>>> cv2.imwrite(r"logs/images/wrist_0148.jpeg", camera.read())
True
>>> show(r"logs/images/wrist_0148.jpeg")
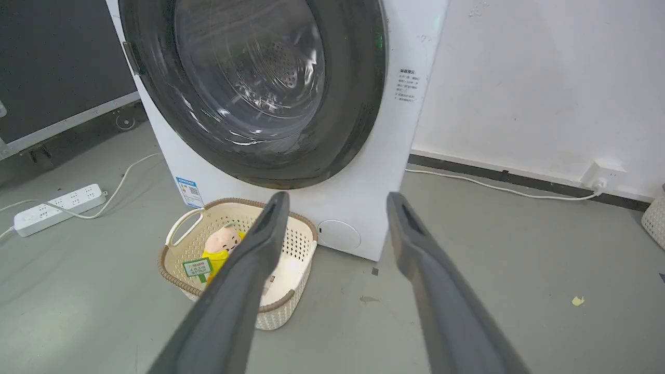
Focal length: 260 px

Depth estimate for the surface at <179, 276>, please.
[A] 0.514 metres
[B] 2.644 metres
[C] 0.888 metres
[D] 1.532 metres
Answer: A
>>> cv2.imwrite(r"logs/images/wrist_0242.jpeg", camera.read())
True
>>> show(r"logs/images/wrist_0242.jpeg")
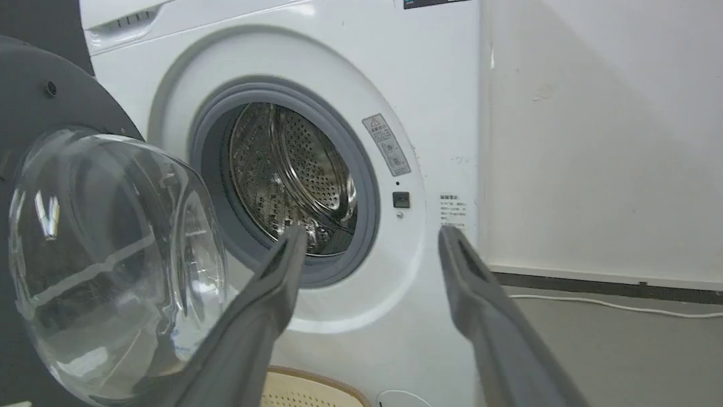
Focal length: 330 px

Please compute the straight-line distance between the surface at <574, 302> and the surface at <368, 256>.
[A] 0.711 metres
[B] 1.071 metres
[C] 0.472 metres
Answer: A
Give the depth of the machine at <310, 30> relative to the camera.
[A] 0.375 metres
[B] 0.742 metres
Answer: A
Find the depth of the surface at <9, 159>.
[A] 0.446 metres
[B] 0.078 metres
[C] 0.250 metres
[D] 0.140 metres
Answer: C
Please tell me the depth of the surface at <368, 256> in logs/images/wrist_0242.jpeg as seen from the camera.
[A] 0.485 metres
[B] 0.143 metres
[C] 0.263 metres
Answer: A
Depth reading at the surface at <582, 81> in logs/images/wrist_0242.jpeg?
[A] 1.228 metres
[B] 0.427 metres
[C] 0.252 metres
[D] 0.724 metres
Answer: D
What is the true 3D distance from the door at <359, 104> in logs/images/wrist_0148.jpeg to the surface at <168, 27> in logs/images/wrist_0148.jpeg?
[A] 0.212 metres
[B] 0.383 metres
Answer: B
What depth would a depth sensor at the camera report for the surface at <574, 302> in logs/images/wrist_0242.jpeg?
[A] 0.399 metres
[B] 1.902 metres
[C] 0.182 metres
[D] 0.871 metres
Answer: D
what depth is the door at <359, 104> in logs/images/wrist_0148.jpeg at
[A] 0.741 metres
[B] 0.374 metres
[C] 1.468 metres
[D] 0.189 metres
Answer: B
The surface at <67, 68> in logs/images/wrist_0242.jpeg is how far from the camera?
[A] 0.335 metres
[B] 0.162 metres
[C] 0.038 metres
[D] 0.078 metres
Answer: A
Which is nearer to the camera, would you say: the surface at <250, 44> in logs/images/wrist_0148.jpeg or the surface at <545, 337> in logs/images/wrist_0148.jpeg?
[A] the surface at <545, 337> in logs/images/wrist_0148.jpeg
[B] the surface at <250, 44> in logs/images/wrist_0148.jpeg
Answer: B
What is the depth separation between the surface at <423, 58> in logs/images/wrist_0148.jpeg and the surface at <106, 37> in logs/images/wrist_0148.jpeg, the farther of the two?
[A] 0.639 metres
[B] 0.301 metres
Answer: A
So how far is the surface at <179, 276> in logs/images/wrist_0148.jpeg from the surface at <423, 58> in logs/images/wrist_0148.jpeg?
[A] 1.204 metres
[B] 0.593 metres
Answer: B
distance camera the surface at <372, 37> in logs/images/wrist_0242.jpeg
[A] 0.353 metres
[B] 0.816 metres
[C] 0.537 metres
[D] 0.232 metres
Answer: A
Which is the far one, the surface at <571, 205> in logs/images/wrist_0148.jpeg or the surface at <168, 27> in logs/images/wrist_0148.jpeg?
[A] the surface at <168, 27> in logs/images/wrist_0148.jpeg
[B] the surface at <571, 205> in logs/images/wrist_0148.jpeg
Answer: B
